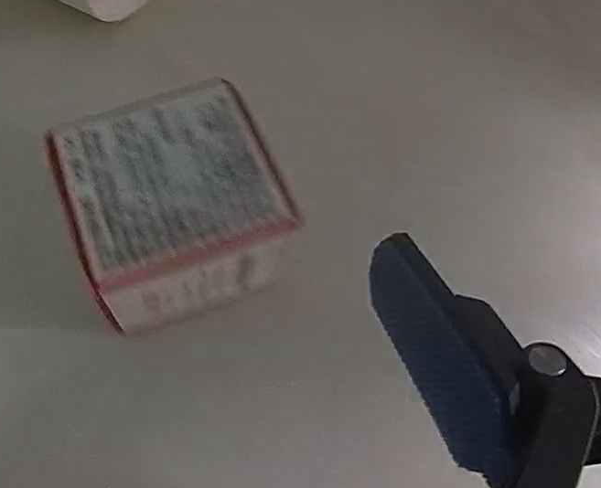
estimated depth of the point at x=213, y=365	5.6 in.
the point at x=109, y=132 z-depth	4.5 in.
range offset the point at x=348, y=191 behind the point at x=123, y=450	1.4 in.
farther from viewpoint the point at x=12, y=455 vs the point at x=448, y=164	The point at x=448, y=164.
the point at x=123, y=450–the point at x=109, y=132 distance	3.1 in.
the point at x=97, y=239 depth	4.2 in.
